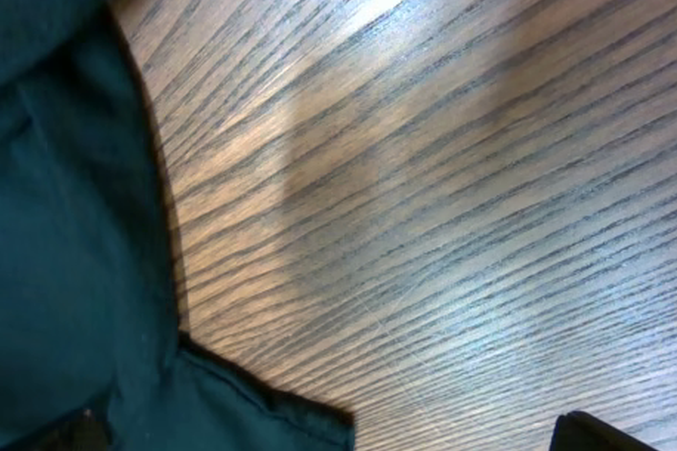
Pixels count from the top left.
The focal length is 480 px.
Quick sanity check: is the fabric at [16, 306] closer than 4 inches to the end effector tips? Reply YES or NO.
NO.

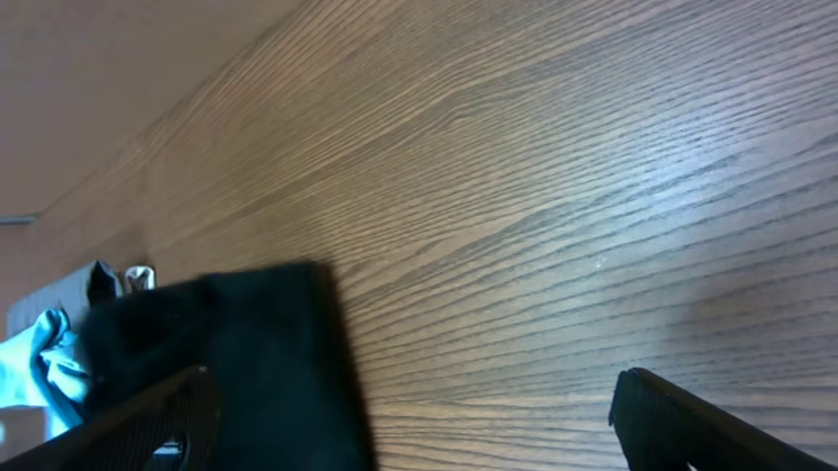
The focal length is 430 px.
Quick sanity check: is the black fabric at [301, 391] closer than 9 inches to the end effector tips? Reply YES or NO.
NO.

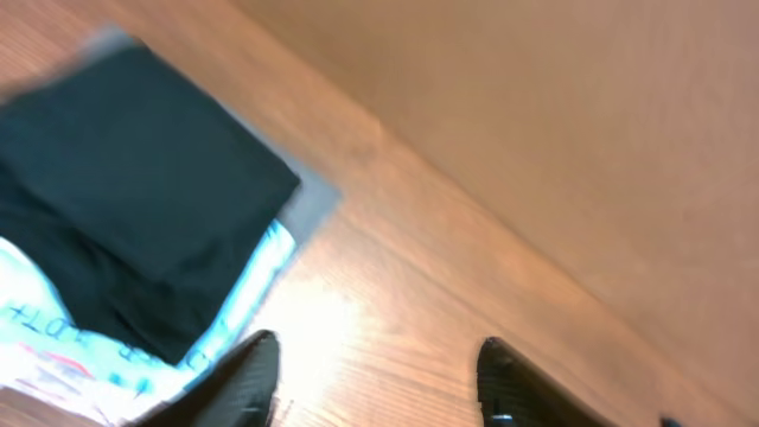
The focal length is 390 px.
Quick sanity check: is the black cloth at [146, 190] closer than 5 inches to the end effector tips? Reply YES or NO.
NO.

